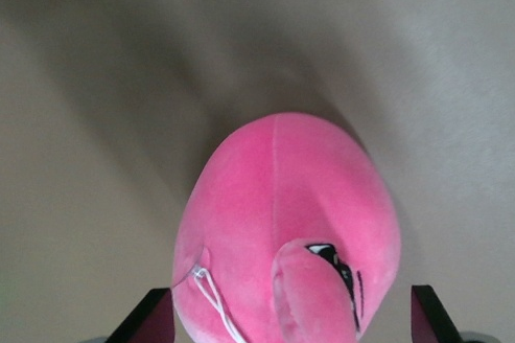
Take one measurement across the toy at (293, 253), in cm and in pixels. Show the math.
True size ≈ 12.6 cm
Endpoints: (182, 221), (390, 282)
Size in pixels = sqrt((390 - 182)^2 + (282 - 221)^2) = 217 px
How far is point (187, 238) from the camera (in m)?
0.217
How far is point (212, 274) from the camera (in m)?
0.201
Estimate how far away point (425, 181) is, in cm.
31.5
